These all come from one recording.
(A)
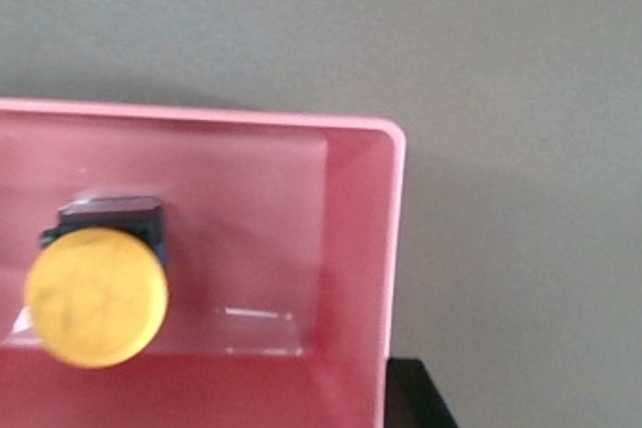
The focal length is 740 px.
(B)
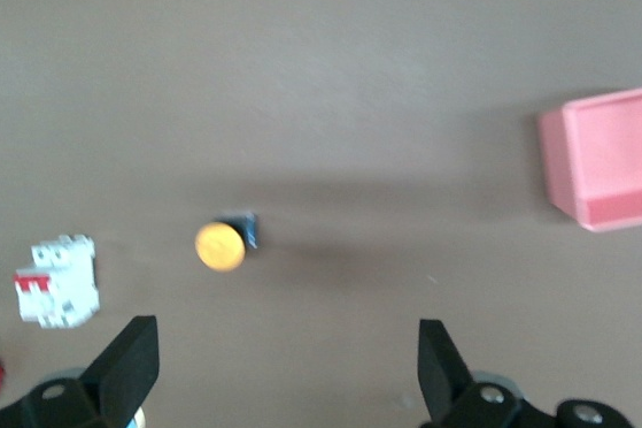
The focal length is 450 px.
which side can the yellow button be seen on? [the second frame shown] left
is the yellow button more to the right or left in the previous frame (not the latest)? left
